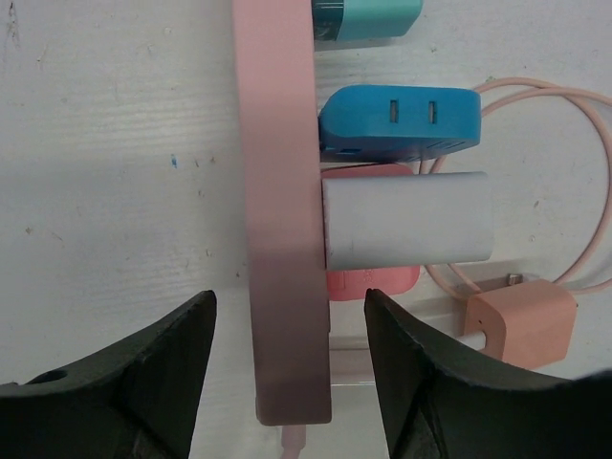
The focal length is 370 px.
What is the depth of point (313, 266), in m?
0.126
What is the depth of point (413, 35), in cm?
17.3
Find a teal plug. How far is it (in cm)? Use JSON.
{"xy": [340, 19], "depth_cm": 14.3}
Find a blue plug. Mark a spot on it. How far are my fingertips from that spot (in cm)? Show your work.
Where the fingertips would meet: at (291, 294), depth ≈ 14.8 cm
Blue plug: at (370, 123), depth ≈ 11.7 cm
Forward = object depth - fingertip depth = 11.7 - 14.8 = -3.1 cm
Right of the fingertips ≈ 2.6 cm
Down from the fingertips ≈ -5.9 cm
Straight-line distance = √(forward² + right² + down²) = √((-3.1)² + 2.6² + (-5.9)²) = 7.2 cm
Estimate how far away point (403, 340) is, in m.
0.094
